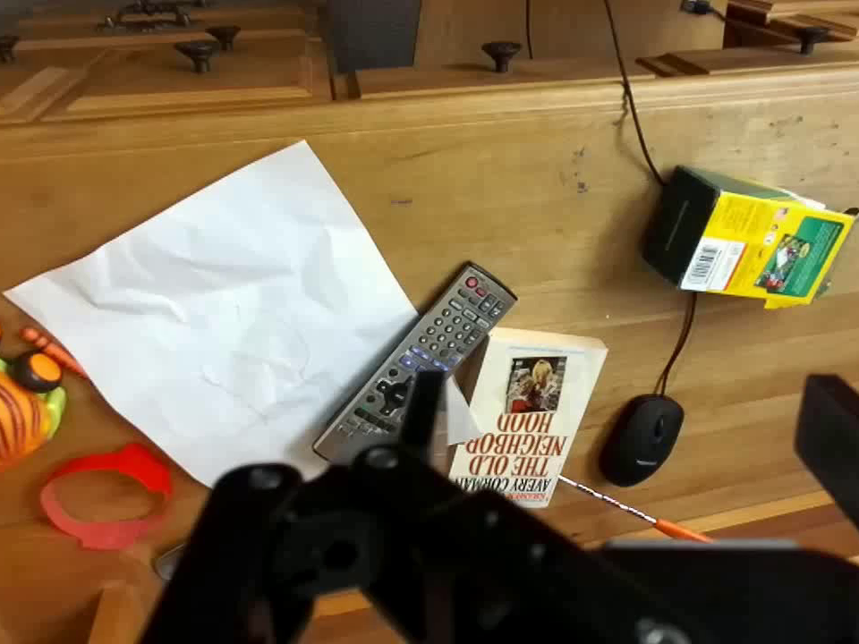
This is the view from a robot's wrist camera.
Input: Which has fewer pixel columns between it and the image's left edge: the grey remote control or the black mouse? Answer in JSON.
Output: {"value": "the grey remote control"}
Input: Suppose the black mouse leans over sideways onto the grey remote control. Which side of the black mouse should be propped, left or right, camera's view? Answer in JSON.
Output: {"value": "left"}
